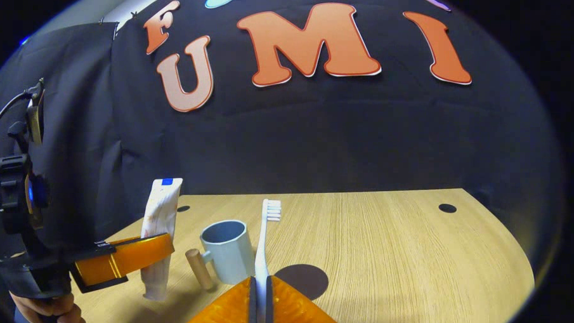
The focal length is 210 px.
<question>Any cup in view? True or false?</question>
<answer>true</answer>
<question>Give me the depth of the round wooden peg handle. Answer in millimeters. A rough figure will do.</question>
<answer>192</answer>
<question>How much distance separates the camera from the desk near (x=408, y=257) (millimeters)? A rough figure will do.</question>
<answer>245</answer>
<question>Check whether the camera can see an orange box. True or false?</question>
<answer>false</answer>
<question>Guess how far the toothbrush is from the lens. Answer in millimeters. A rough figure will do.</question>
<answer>138</answer>
